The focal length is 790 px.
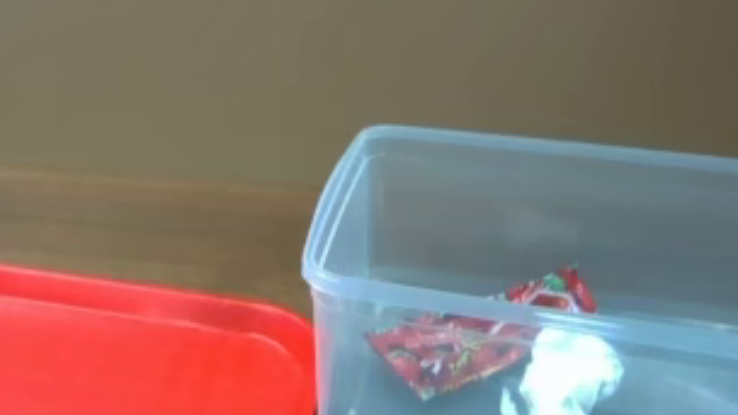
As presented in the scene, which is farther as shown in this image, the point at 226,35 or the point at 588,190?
the point at 226,35

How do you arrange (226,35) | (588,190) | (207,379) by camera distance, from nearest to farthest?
(207,379), (588,190), (226,35)

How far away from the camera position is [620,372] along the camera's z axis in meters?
0.298

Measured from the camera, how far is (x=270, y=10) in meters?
0.574

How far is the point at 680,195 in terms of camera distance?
440mm

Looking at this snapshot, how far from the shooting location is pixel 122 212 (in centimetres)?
56.5

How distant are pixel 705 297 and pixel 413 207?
6.62 inches

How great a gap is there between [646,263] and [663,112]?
18.3 centimetres

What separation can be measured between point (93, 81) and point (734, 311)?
465 mm

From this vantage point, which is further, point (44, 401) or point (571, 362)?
point (44, 401)

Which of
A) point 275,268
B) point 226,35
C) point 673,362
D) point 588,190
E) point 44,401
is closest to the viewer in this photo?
point 673,362

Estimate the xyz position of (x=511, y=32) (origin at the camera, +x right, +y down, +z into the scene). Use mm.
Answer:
(98, -125, 580)

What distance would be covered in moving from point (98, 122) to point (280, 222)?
0.582 ft

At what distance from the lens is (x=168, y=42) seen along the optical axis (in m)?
0.584

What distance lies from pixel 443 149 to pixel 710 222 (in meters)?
0.145

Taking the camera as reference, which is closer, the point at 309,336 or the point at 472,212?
the point at 309,336

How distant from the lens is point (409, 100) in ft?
1.975

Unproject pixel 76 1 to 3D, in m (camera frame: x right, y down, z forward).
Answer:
(-0.222, -0.156, 0.571)

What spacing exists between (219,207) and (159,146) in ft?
0.273

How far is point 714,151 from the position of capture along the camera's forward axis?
0.616 m

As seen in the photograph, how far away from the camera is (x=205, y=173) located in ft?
2.066

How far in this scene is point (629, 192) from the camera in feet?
1.454

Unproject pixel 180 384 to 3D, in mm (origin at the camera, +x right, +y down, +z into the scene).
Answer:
(-97, 91, 394)
